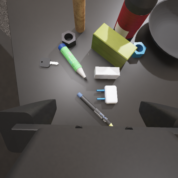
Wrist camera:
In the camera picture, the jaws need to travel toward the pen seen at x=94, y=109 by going down.
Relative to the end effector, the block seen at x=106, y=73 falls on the right.
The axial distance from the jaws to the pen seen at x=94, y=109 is 7 centimeters.
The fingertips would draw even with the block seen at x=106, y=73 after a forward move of 10 centimeters.
